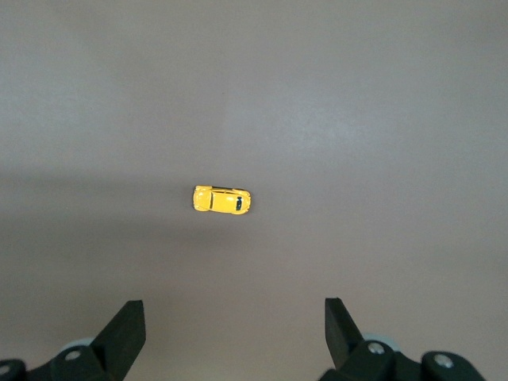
For the fingertips to be even with the yellow beetle car, the arm must advance 38.9 cm.
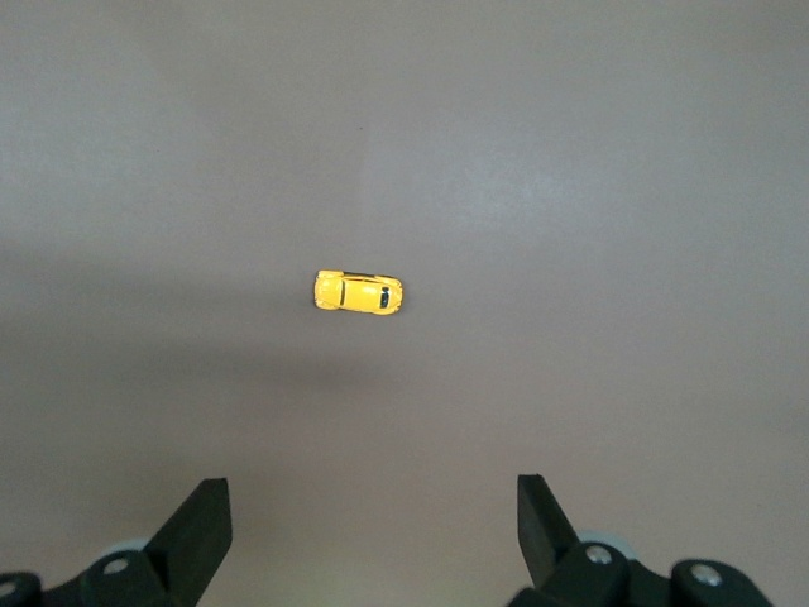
For the fingertips to be even with the yellow beetle car, the arm must advance 41.6 cm.
